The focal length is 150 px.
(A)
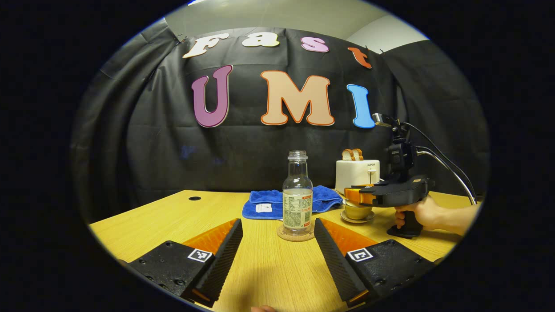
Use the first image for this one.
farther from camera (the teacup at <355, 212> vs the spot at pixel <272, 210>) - the spot at pixel <272, 210>
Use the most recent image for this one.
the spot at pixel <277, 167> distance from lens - 0.640 m
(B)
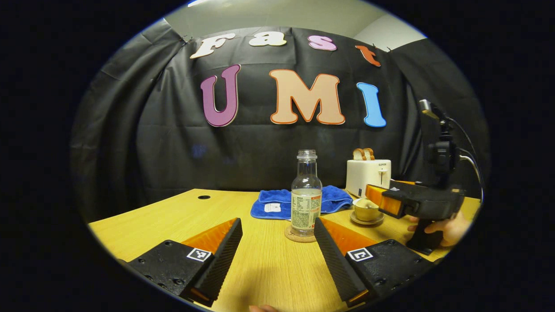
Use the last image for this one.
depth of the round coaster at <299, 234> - 0.259 m
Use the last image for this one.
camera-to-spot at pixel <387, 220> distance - 0.252 m
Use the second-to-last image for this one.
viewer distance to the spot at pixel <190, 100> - 0.587 m
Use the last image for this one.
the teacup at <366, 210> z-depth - 0.262 m
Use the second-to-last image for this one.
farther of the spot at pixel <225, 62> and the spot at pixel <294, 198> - the spot at pixel <225, 62>
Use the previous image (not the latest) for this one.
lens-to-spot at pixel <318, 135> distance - 0.632 m
